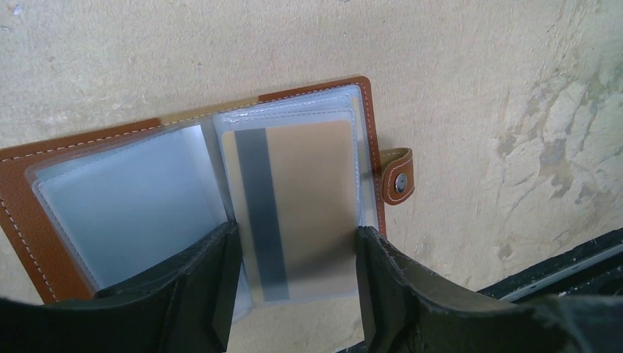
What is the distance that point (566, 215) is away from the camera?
24.3 centimetres

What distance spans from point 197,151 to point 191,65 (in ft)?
0.127

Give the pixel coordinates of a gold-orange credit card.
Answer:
[308, 198]

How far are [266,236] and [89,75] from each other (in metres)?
0.099

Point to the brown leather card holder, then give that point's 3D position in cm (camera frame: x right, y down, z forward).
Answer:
(22, 198), at (-11.9, 0.9, 12.7)

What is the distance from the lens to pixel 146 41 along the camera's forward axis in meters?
0.131

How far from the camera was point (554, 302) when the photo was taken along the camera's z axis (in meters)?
0.033

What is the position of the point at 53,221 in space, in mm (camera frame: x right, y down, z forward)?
(-103, 17, 123)

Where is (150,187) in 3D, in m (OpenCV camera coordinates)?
(-0.067, 0.004, 0.129)

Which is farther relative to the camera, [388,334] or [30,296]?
[30,296]

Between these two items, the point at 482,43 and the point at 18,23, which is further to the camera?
the point at 482,43

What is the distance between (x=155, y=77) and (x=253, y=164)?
0.186 ft

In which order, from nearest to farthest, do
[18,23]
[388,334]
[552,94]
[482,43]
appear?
[388,334] < [18,23] < [482,43] < [552,94]

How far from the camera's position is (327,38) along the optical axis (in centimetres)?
15.4

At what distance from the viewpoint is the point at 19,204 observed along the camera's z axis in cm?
12.7

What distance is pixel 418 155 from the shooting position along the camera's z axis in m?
0.187

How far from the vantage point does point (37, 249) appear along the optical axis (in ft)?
0.439

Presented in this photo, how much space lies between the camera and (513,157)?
21.1 centimetres

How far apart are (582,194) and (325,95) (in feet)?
0.743
